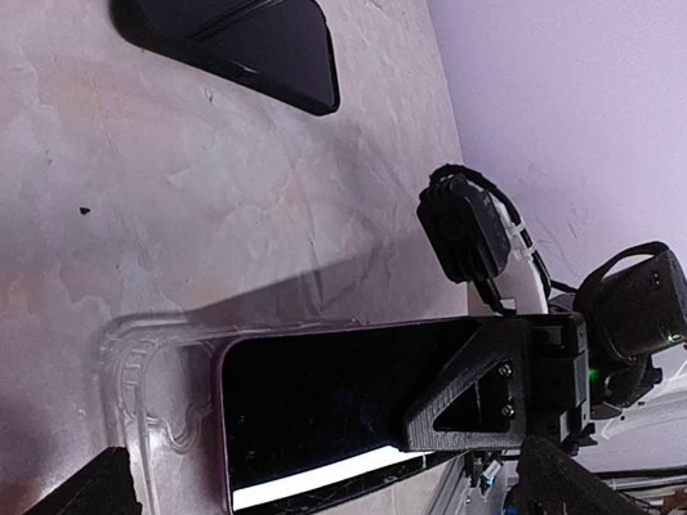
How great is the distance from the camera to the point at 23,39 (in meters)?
0.095

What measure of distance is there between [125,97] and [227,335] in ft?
0.302

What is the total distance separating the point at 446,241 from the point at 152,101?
0.517 ft

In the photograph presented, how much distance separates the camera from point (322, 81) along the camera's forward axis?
0.779ft

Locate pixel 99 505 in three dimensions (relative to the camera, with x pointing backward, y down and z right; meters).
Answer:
(-0.075, 0.052, -0.050)

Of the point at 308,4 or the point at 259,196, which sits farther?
the point at 308,4

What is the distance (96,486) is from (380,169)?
287 mm

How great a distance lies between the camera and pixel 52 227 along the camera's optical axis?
4.09 inches

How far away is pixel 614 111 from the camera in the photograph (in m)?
0.614

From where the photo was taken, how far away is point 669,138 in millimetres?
578

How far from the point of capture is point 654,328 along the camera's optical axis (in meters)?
0.227

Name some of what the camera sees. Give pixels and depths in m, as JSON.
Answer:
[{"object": "case", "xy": [146, 379], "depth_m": 0.127}, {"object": "phone", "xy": [330, 410], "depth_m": 0.161}]

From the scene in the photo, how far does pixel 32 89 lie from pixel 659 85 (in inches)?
31.16

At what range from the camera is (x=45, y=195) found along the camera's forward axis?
10.3 centimetres

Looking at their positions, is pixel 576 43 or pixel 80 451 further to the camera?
pixel 576 43

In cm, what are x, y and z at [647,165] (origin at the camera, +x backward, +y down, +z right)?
(-60.2, -14.2, 48.3)

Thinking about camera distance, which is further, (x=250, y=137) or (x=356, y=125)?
(x=356, y=125)

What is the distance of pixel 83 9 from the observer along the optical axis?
113 mm
